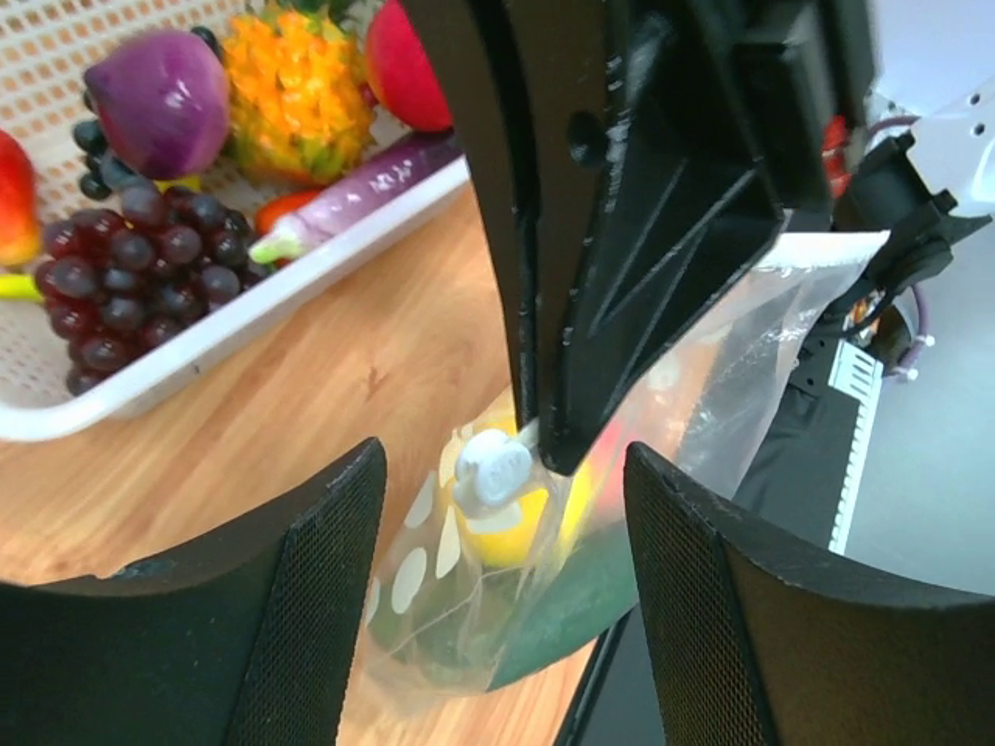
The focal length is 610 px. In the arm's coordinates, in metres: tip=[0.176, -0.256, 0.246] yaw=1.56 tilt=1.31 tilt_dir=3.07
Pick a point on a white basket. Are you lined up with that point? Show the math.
White basket: pixel (50, 39)
Spot straight below the gripper: (503, 460)
Error right in the picture: about -0.252 m
Error up in the picture: about 0.295 m
Picture right, in the arm's axes = (cos(yaw), sin(yaw)) = (cos(1.56), sin(1.56)) = (0.011, 1.000)
Picture up, in the arm's axes = (-sin(yaw), cos(yaw)) = (-1.000, 0.011)
Move = error right * picture right + error up * picture up = -0.252 * (0.011, 1.000) + 0.295 * (-1.000, 0.011) = (-0.298, -0.249) m
Target = tip + move = (0.176, -0.256) + (-0.298, -0.249) = (-0.122, -0.505) m
Distance to move = sqrt((-0.298)^2 + (-0.249)^2) = 0.388 m
Lined up (within 0.02 m)? 0.388 >= 0.02, so no
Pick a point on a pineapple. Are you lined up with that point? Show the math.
Pineapple: pixel (302, 115)
Spot straight below the gripper: (503, 460)
Error right in the picture: about -0.096 m
Error up in the picture: about 0.244 m
Picture right, in the arm's axes = (cos(yaw), sin(yaw)) = (cos(1.56), sin(1.56)) = (0.011, 1.000)
Picture up, in the arm's axes = (-sin(yaw), cos(yaw)) = (-1.000, 0.011)
Move = error right * picture right + error up * picture up = -0.096 * (0.011, 1.000) + 0.244 * (-1.000, 0.011) = (-0.245, -0.093) m
Target = tip + move = (0.176, -0.256) + (-0.245, -0.093) = (-0.069, -0.349) m
Distance to move = sqrt((-0.245)^2 + (-0.093)^2) = 0.262 m
Lined up (within 0.02 m)? 0.262 >= 0.02, so no
